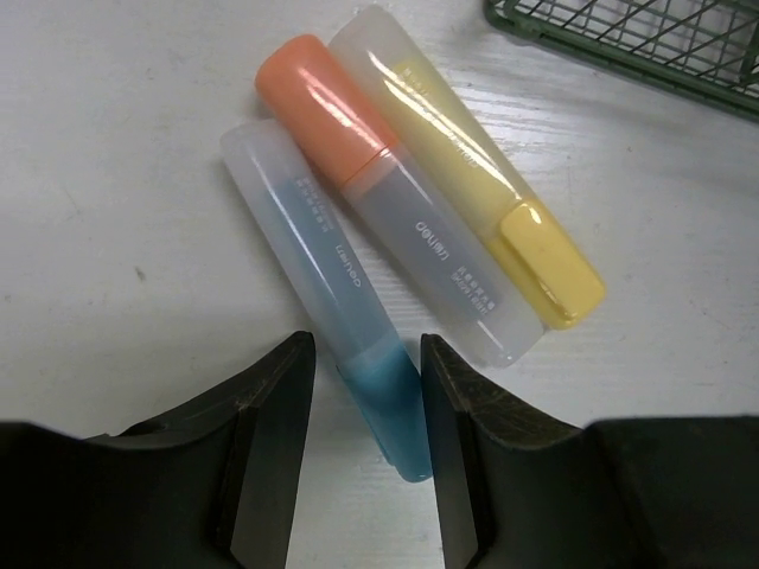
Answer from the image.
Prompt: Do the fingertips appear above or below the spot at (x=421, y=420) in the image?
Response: The fingertips appear above the spot at (x=421, y=420) in the image.

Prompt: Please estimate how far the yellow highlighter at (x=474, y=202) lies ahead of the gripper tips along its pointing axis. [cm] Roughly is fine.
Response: I'd say 3 cm.

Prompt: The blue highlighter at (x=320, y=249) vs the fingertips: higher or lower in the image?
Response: In the image, the blue highlighter at (x=320, y=249) appears higher than the fingertips.

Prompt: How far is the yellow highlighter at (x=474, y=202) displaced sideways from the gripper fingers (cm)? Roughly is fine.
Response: Just about 3 cm to the right.

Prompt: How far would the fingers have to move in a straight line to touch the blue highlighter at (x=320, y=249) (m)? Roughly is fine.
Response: 0.03 m in a straight line.

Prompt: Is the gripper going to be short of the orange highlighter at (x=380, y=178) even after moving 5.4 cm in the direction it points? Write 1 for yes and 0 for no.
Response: 0

